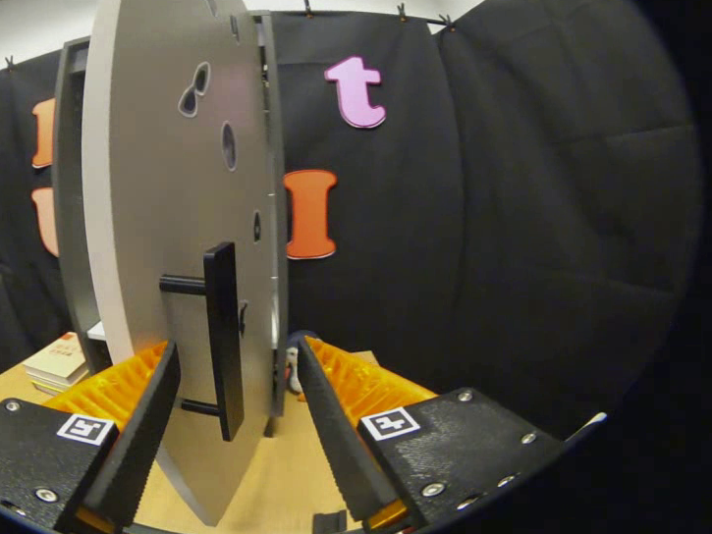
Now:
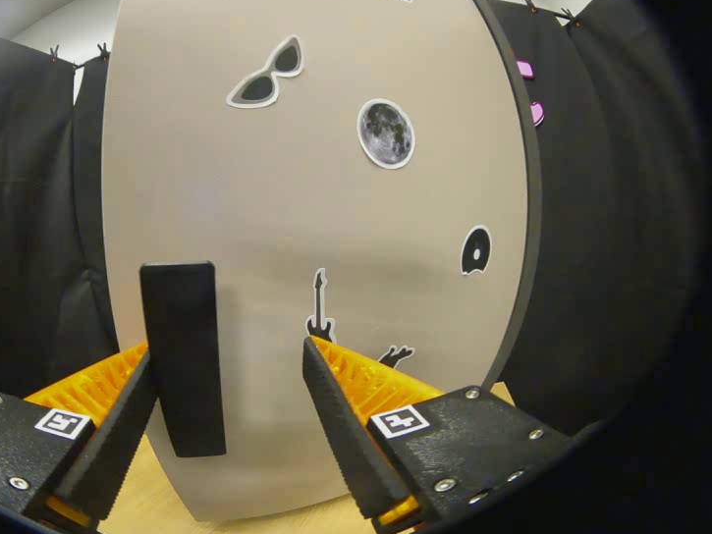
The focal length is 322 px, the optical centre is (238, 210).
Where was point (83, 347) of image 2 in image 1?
[4, 334]
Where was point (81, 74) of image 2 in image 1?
out of view
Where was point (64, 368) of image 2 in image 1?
out of view
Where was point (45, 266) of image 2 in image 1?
out of view
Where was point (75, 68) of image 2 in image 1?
out of view
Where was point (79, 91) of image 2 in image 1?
out of view
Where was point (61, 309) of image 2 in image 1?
out of view
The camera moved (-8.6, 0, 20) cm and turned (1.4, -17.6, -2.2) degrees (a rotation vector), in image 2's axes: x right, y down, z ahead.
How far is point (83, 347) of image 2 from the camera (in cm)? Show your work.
Match in image 1: (4, 334)
Lens distortion: too large to triangulate
Depth ~ 95.7 cm
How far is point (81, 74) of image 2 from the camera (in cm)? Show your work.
Match in image 1: out of view, so can't triangulate
Depth ~ 113.7 cm
